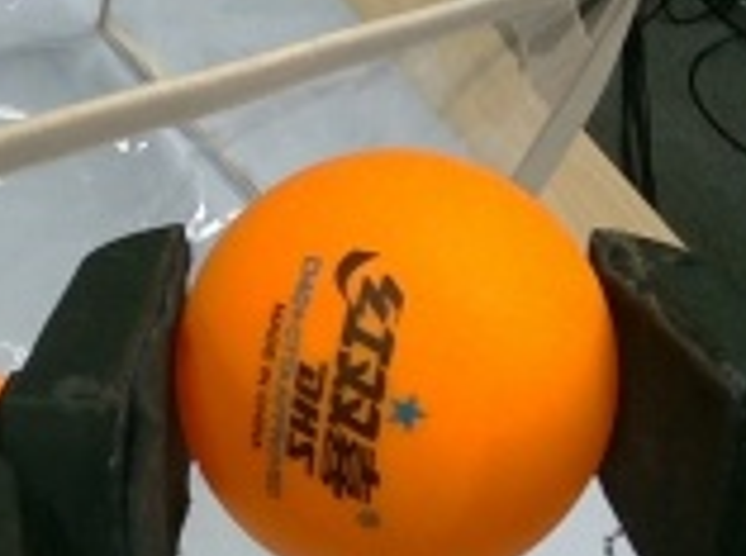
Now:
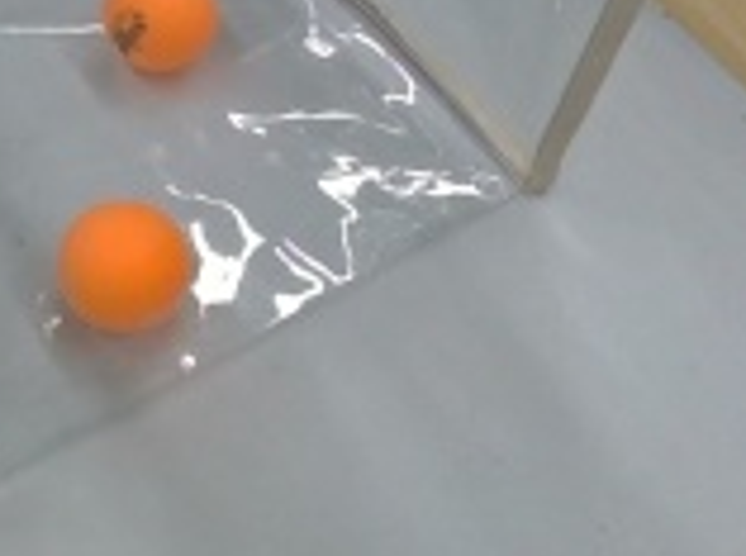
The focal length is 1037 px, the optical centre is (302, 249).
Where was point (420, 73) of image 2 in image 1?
hidden
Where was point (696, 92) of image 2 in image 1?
hidden
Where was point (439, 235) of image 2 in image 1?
hidden
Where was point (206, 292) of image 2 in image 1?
hidden
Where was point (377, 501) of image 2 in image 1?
out of view
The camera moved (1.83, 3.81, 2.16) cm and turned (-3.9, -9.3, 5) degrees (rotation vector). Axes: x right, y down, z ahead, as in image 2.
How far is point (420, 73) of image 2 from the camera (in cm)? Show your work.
In image 1: hidden, so can't triangulate
Depth by eye ≈ 39.6 cm
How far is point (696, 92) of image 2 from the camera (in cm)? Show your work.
In image 1: hidden, so can't triangulate
Depth by eye ≈ 40.9 cm
